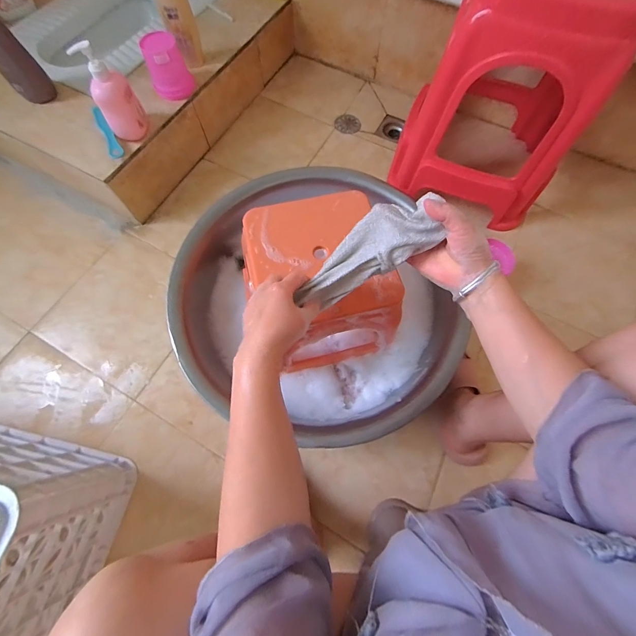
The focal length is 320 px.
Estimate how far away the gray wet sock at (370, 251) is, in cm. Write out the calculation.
Edge pixels: (293, 302), (436, 221)
Physical size ~ 19.8 cm
Size in pixels = sqrt((436 - 293)**2 + (302 - 221)**2) = 164 px
Distance = focal length * physical size / size in pixels = 320 * 19.8 / 164 = 38.6 cm
